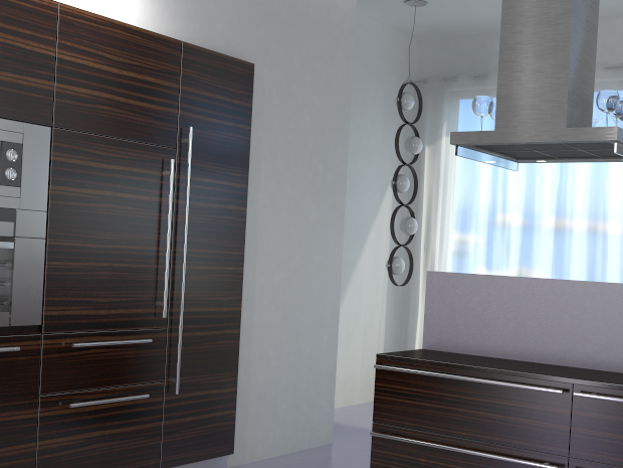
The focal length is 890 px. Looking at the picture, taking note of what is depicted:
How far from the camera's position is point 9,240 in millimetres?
4283

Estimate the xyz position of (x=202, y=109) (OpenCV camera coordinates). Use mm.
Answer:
(-619, -711, 5225)

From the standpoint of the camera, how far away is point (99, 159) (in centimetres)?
467

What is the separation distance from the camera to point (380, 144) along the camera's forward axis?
8309mm

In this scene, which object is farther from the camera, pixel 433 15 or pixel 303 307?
pixel 433 15

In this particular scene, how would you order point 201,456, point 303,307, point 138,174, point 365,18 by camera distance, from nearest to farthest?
point 138,174, point 201,456, point 303,307, point 365,18

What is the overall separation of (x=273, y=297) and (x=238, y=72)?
1446 mm

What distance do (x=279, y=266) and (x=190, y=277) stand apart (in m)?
0.86

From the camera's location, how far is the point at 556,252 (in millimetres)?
7616

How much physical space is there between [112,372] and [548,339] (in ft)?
7.54

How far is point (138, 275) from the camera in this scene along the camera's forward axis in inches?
192

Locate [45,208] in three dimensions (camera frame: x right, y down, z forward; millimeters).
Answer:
(-1271, -117, 4429)

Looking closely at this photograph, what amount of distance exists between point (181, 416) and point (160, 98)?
1789mm

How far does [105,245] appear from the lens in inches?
185

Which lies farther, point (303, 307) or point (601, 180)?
point (601, 180)

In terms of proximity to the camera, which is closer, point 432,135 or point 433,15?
point 433,15

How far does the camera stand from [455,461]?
171 inches

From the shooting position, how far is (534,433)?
13.4 ft

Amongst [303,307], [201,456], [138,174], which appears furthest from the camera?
[303,307]

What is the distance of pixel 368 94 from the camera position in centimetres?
813

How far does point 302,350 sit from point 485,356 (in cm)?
168

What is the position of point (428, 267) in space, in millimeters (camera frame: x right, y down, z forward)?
(1115, 316, 8429)

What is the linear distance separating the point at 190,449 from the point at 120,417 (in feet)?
1.92
